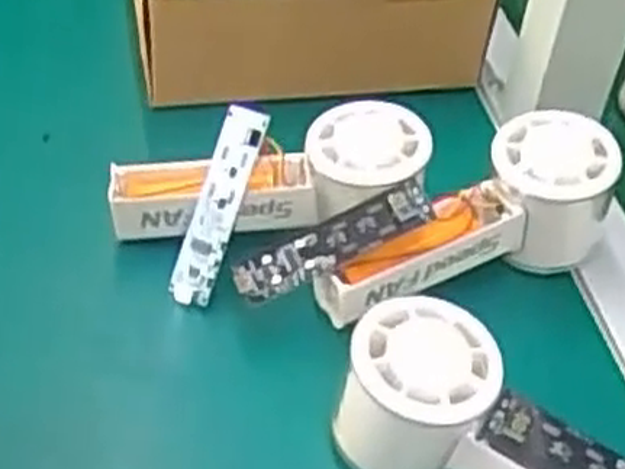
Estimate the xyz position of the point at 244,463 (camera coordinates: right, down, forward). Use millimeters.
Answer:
(-28, 94, 433)

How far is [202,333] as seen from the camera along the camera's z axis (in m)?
0.478

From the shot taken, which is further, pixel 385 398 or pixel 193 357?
pixel 193 357

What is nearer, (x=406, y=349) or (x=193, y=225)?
(x=406, y=349)

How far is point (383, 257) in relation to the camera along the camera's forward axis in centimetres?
47.4

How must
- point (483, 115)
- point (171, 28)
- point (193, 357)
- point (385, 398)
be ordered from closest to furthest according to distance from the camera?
1. point (385, 398)
2. point (193, 357)
3. point (171, 28)
4. point (483, 115)

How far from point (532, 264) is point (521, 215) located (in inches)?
1.32

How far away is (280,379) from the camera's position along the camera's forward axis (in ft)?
1.491

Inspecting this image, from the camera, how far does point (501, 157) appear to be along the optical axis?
504 mm

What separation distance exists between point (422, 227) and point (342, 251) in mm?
38

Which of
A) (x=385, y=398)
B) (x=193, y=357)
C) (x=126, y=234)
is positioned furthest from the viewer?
(x=126, y=234)

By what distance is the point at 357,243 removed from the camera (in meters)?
0.471

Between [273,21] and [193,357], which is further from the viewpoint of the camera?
[273,21]

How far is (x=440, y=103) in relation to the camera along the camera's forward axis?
0.636 metres

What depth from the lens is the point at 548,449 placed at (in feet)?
1.300

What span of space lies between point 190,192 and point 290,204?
4.7 centimetres

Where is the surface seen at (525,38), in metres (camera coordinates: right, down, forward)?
(0.114, -0.105, 0.587)

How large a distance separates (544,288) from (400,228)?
94 mm

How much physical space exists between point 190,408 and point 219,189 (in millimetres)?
105

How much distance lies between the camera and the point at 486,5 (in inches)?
23.29

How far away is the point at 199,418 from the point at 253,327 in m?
0.048

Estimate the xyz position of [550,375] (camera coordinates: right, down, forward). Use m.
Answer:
(0.112, 0.067, 0.508)

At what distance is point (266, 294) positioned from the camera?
0.472m
